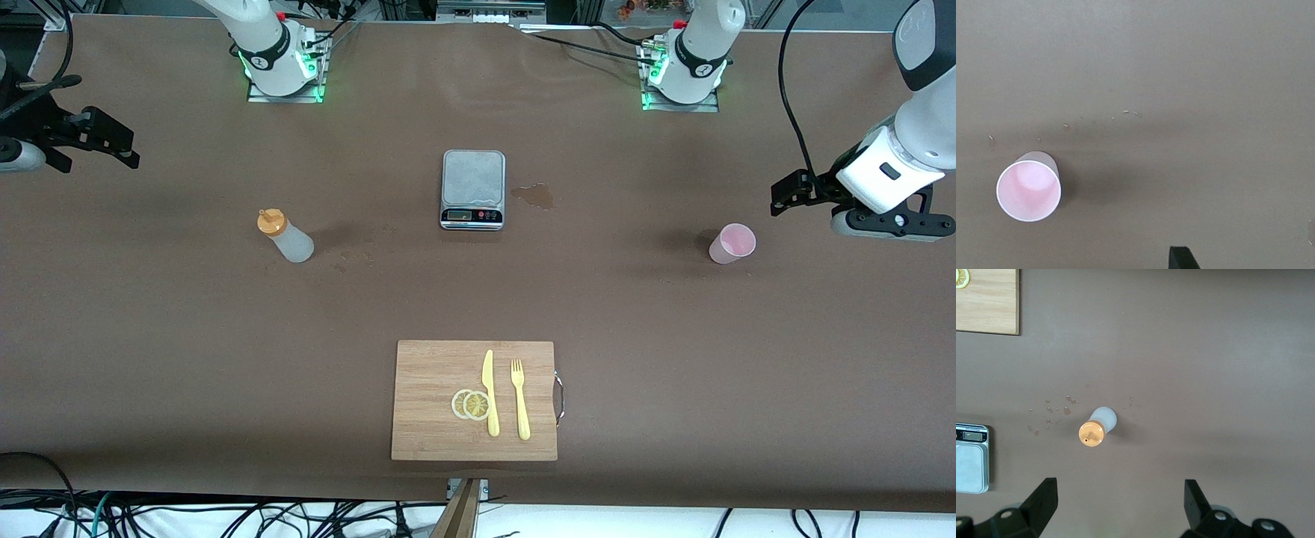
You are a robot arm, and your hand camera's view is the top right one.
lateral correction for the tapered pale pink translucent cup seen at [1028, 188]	Left
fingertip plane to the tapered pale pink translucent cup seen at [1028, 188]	36.0 cm
